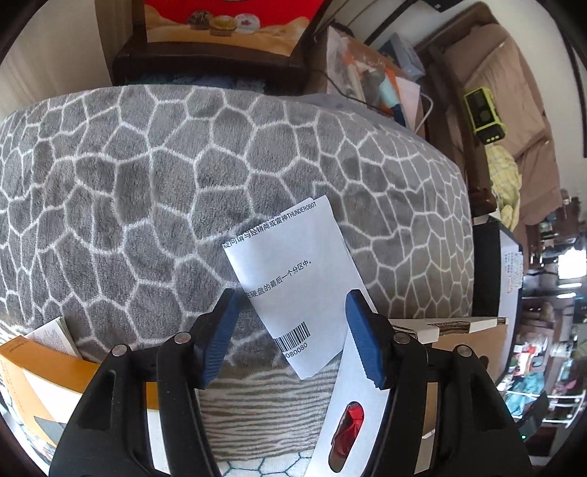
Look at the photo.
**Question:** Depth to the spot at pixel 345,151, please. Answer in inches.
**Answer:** 6.5in

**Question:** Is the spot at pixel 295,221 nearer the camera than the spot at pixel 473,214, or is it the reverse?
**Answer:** the spot at pixel 295,221

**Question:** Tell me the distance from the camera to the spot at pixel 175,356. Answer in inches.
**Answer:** 2.5in

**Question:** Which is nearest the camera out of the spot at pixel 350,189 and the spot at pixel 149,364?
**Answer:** the spot at pixel 149,364

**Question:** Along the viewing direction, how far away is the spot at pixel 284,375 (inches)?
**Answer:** 5.1in

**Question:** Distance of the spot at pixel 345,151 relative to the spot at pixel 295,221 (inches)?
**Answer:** 2.9in

